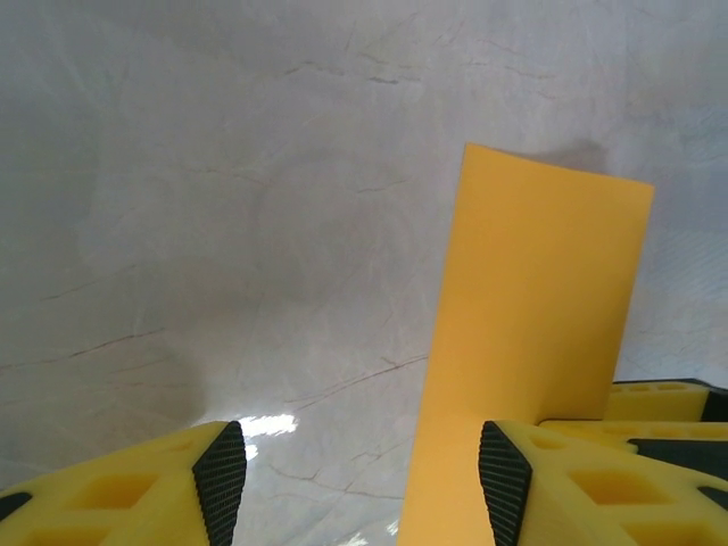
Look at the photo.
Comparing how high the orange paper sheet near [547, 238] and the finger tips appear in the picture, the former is higher.
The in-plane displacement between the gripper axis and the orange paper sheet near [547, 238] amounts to 69 millimeters right and 13 millimeters up.
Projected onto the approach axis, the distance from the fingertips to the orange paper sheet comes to 84 millimeters.
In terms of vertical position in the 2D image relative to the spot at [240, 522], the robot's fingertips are further up.
